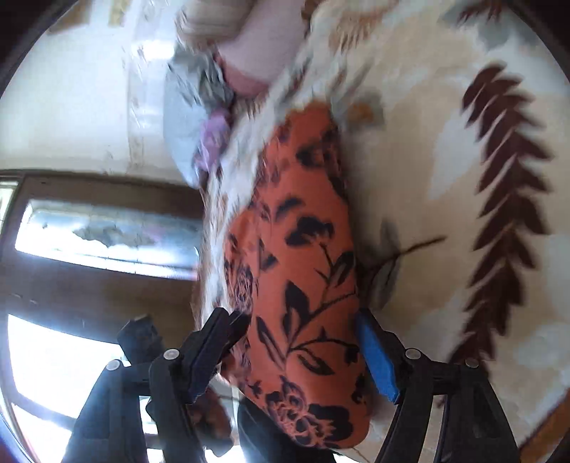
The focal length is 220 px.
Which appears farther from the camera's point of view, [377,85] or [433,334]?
[377,85]

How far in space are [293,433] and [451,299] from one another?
0.421 feet

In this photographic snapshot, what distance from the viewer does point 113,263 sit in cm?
89.6

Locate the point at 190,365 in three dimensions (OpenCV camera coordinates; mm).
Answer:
(-37, 44, 69)

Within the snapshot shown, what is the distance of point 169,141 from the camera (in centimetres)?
84.4

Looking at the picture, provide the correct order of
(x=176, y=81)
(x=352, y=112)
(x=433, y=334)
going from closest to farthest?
(x=433, y=334) < (x=352, y=112) < (x=176, y=81)

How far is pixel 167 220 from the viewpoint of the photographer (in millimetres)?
1134

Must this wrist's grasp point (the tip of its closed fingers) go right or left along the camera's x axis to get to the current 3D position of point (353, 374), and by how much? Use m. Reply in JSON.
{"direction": "right", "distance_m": 0.038}

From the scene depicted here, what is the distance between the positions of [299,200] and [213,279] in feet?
1.723

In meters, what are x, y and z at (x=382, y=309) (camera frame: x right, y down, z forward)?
(0.064, 0.040, 0.137)

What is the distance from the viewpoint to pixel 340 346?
0.378ft

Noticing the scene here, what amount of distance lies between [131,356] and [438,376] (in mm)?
242

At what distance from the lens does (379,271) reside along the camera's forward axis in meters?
0.146

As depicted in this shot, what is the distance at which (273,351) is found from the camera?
13.3cm

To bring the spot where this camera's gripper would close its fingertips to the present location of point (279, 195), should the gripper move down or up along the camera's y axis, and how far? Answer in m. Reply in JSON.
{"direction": "up", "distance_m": 0.076}

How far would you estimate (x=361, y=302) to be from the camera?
155 mm

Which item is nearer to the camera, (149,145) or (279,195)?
(279,195)

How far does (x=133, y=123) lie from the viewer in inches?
30.43

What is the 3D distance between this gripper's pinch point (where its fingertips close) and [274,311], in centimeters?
1.2

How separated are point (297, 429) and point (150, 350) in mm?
160

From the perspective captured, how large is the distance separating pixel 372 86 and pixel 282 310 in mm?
225

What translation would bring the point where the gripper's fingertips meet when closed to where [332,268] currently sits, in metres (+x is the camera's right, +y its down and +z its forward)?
(0.024, -0.026, -0.001)

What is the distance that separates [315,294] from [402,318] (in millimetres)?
60

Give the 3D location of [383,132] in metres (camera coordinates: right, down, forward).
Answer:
(0.080, -0.100, 0.154)

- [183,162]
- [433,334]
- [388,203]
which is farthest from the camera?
[183,162]

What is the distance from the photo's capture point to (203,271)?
77.5 cm
